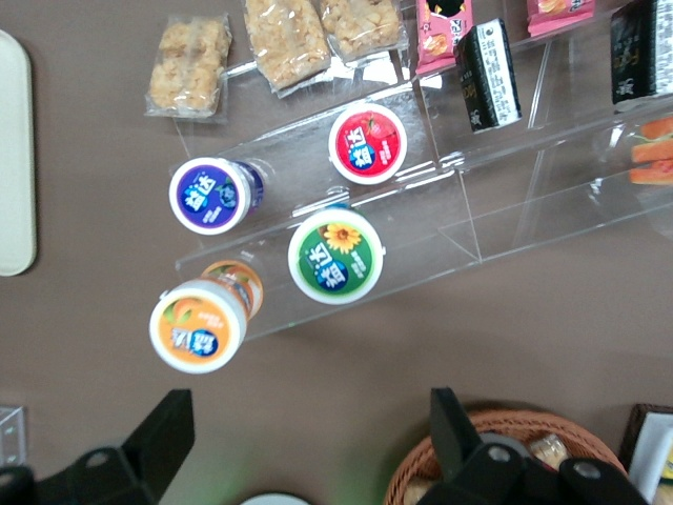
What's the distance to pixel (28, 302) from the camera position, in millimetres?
488 millimetres
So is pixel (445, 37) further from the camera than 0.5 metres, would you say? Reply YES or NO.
NO
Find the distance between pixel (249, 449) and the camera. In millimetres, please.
524 millimetres
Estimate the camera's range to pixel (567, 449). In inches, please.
19.1 inches
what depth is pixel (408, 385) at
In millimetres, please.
502 millimetres
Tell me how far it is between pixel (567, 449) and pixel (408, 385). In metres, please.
0.205 metres
